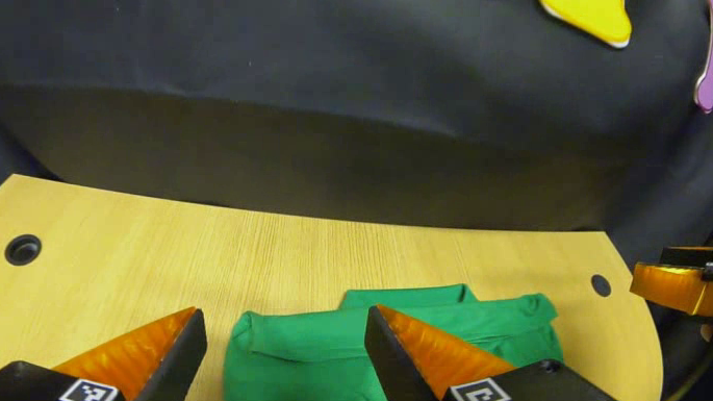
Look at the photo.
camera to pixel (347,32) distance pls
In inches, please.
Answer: approximately 9.9 in
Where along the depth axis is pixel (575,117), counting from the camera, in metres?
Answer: approximately 0.316 m
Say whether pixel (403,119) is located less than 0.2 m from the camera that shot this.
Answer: nope
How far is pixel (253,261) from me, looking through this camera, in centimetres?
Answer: approximately 33.3 cm
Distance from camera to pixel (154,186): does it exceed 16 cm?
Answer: yep
